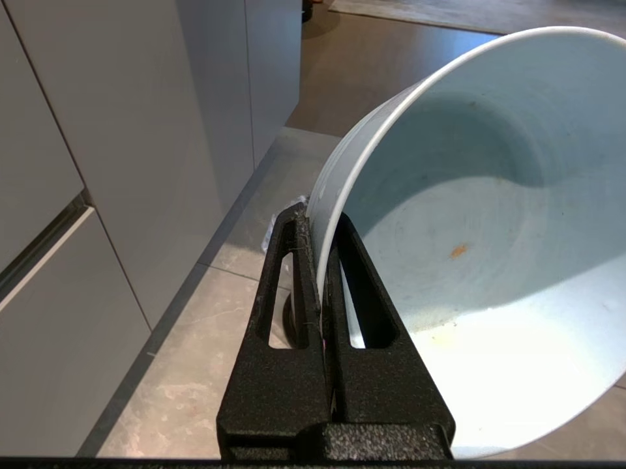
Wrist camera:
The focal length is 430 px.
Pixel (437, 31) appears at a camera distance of 76 inches.
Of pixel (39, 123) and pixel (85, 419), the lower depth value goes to pixel (39, 123).
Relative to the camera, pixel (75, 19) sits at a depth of 16 inches.
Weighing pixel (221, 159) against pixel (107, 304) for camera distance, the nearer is pixel (107, 304).
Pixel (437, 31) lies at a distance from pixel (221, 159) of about 59 inches.
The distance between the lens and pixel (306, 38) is 72 inches.
